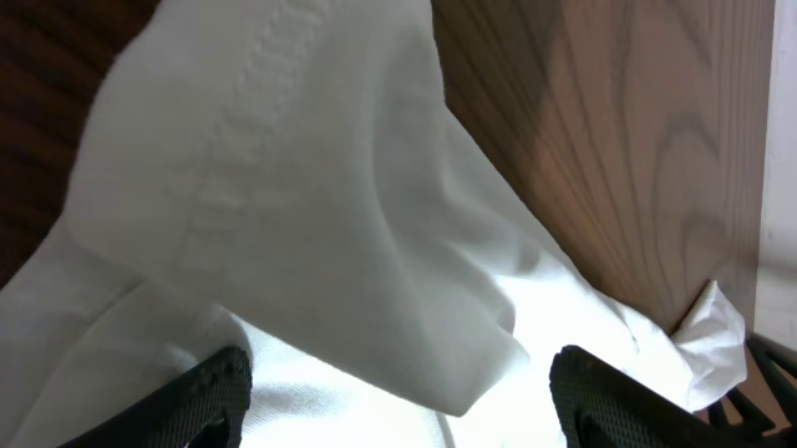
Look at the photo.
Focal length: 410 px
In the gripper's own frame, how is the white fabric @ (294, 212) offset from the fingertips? left 2.2 centimeters, up 3.6 centimeters, forward 0.9 centimeters
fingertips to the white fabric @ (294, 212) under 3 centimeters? no
